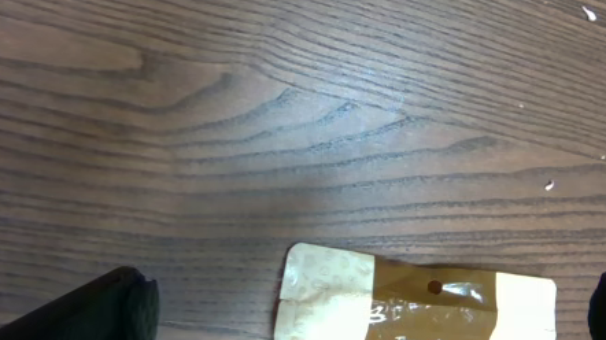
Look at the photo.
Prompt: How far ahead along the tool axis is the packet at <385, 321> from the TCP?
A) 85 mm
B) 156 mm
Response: A

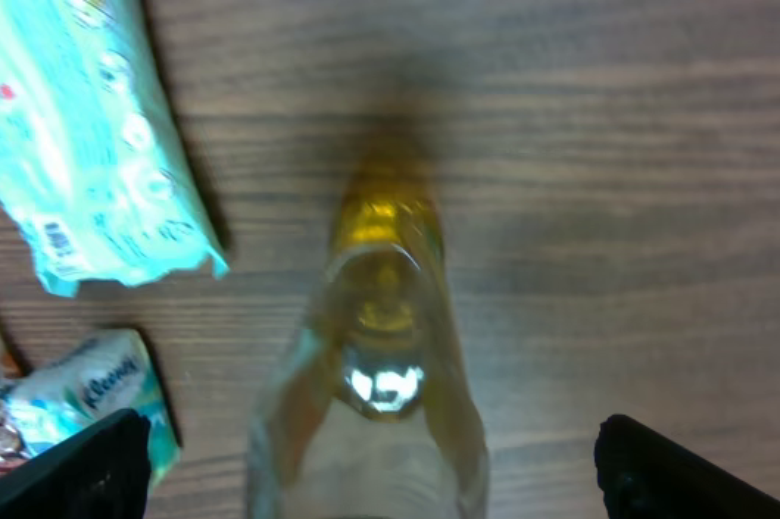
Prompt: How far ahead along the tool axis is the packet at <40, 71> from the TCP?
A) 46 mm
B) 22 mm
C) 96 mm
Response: C

